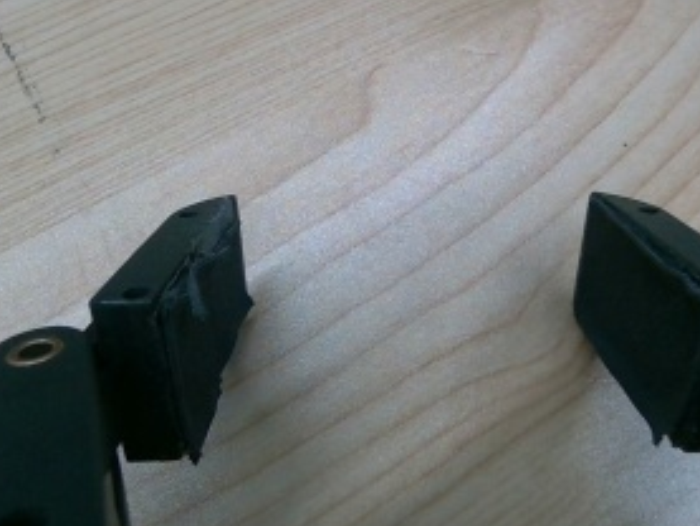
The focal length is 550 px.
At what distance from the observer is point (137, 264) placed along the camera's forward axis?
0.241 ft

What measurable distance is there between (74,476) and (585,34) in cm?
14.1

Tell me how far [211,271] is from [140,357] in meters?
0.017

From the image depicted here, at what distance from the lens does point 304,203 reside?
117 mm

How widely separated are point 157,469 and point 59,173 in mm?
68

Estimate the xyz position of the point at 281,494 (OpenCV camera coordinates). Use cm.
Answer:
(-1.1, 3.9, 9.4)

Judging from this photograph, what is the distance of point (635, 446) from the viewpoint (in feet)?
0.308

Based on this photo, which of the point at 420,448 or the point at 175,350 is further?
the point at 420,448

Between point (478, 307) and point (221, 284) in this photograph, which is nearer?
point (221, 284)

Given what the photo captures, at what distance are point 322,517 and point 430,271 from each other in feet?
0.159

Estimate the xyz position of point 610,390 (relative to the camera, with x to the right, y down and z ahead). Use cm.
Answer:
(4.8, 2.3, 9.8)

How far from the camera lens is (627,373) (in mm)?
76

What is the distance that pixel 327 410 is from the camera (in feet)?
0.324

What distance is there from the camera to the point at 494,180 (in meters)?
0.117

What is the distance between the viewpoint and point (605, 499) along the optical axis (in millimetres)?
91

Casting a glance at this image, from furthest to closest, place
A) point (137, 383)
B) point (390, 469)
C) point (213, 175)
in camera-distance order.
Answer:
1. point (213, 175)
2. point (390, 469)
3. point (137, 383)

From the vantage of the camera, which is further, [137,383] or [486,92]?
[486,92]

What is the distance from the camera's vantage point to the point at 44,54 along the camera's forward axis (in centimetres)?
13.7

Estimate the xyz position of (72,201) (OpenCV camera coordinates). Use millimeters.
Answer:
(-59, -13, 119)

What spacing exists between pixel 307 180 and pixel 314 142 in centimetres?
1.0

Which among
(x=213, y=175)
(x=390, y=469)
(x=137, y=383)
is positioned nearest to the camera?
(x=137, y=383)

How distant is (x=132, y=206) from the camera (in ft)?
0.387
